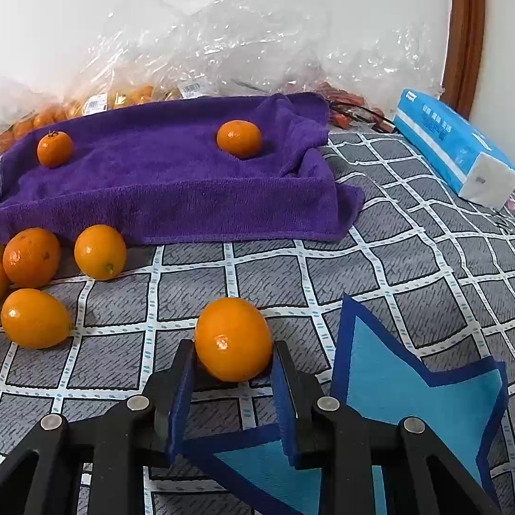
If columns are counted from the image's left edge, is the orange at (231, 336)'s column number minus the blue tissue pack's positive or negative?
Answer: Negative.
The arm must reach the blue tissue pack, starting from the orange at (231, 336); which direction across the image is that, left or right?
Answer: Right.
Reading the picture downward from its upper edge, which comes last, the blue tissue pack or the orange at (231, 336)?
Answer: The orange.
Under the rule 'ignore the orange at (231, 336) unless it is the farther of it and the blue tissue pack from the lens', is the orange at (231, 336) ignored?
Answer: Yes.
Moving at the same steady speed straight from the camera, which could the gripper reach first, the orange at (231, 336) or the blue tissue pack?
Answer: The orange.
